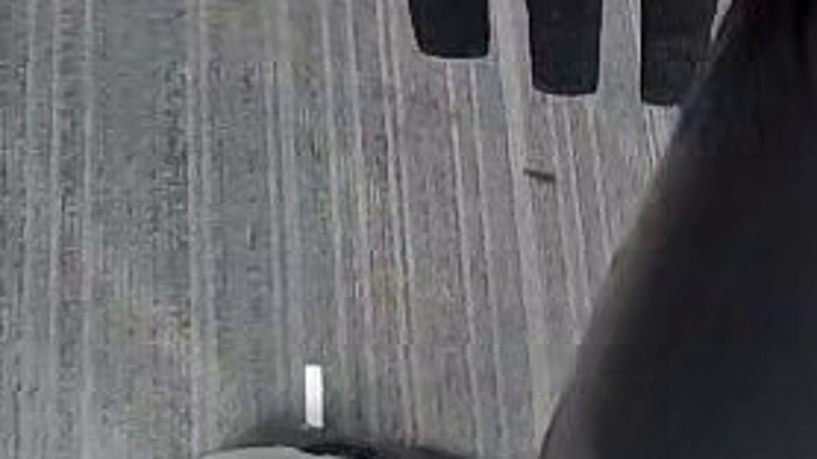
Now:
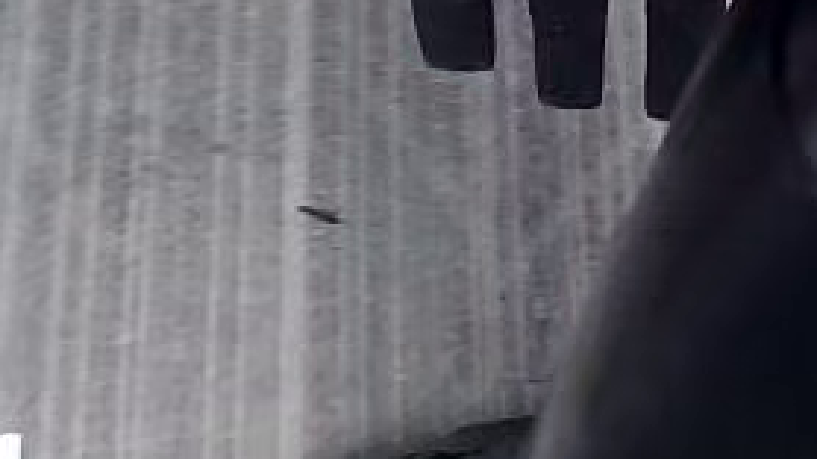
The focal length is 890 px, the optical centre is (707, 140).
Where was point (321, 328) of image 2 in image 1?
[554, 273]
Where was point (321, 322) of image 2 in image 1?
[553, 268]
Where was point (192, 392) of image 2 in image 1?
[458, 330]
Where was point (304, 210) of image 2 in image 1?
[529, 171]
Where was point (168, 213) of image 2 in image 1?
[419, 173]
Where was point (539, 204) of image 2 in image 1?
hidden
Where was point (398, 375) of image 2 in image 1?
hidden
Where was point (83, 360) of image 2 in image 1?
[365, 303]
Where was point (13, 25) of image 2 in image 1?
[267, 1]
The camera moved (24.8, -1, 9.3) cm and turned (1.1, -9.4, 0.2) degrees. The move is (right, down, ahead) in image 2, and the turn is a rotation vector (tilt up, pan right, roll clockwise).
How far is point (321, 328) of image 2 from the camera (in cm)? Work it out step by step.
Match in image 1: (554, 273)
Lens distortion: small
With the camera's turn undone = (554, 273) rotated by (-1.1, 9.4, -0.2) degrees = (702, 289)
Parallax in x = 702 − 321 = 381 px
Pixels from centre = 702 − 707 = -5 px
Depth = (focal length × move right − pixels from centre × move ahead) ÷ parallax = (890 × 24.8 − (-5) × 9.3) ÷ 381 = (22072 − (-46.5)) ÷ 381 = 22118.5 ÷ 381 = 58.1 cm
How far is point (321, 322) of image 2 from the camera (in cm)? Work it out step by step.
Match in image 1: (553, 268)
Lens distortion: small
With the camera's turn undone = (553, 268) rotated by (-1.1, 9.4, -0.2) degrees = (701, 284)
Parallax in x = 701 − 321 = 380 px
Pixels from centre = 701 − 707 = -6 px
Depth = (focal length × move right − pixels from centre × move ahead) ÷ parallax = (890 × 24.8 − (-6) × 9.3) ÷ 380 = (22072 − (-55.8)) ÷ 380 = 22127.8 ÷ 380 = 58.2 cm
